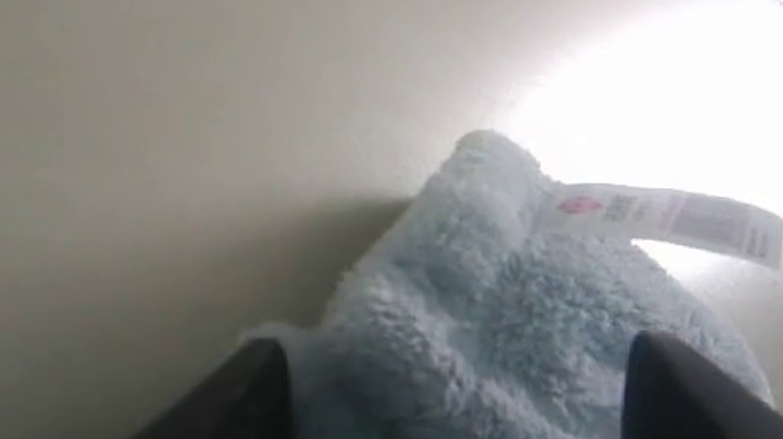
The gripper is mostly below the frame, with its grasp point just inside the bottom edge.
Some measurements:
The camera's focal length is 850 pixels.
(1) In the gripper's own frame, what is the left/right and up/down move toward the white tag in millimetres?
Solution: Right: 39 millimeters, up: 13 millimeters.
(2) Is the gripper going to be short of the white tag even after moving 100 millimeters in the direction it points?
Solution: No.
